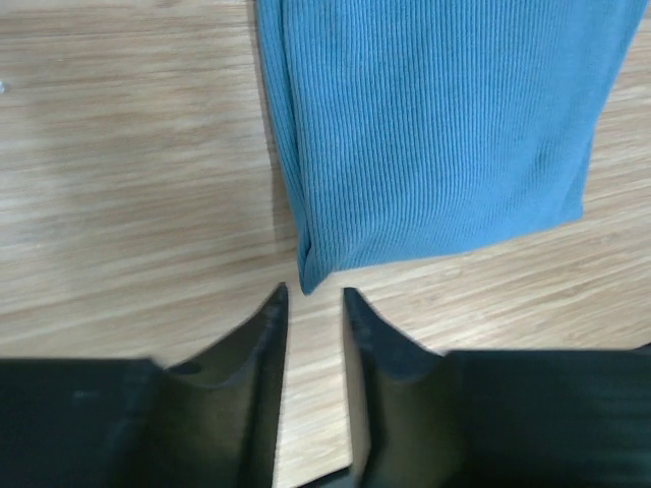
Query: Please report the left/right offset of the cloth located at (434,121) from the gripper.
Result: right 41 millimeters
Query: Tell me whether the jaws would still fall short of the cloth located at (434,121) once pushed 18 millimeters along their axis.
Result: yes
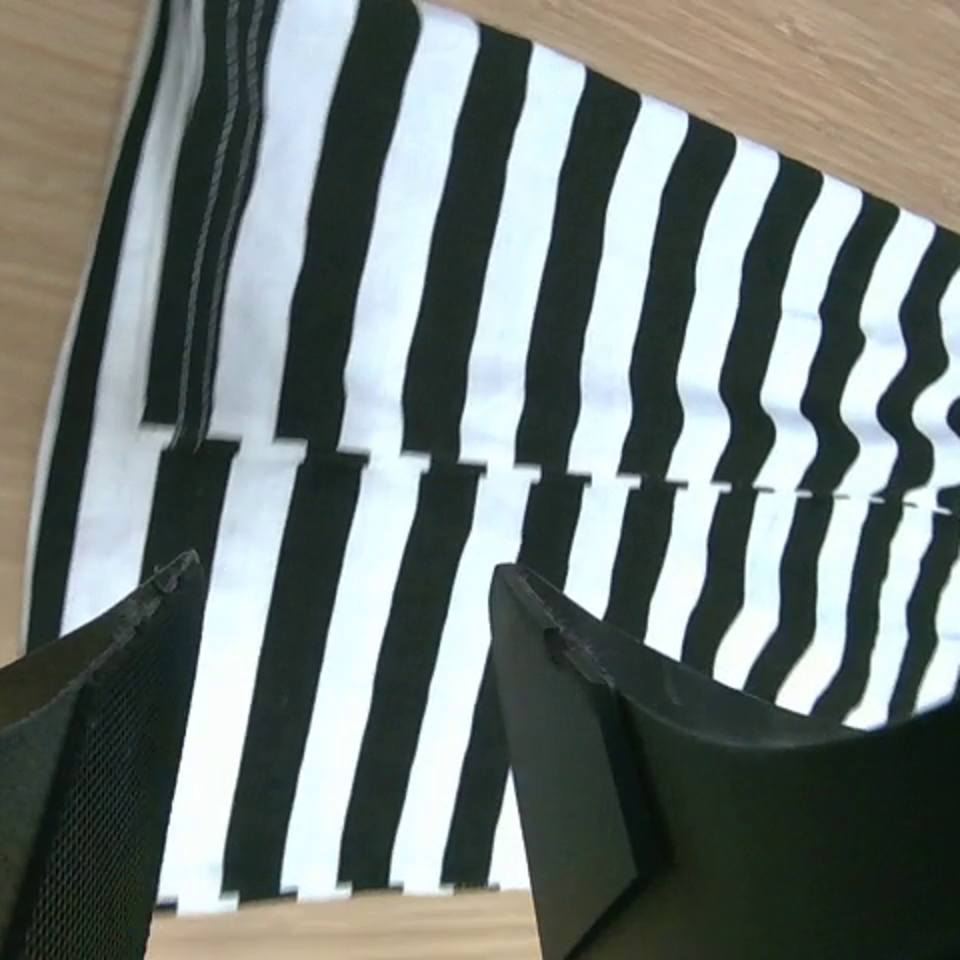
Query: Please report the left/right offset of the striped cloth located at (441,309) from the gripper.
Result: right 25 millimeters
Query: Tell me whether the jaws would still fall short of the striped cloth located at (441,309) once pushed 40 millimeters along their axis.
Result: yes
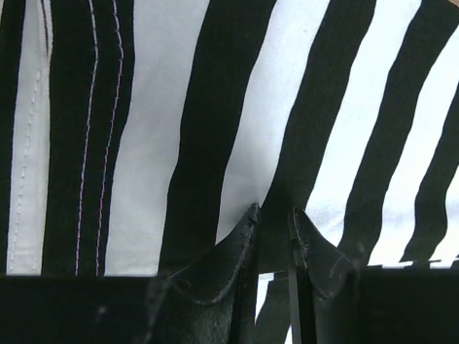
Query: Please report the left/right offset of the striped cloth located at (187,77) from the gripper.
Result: left 26 millimeters
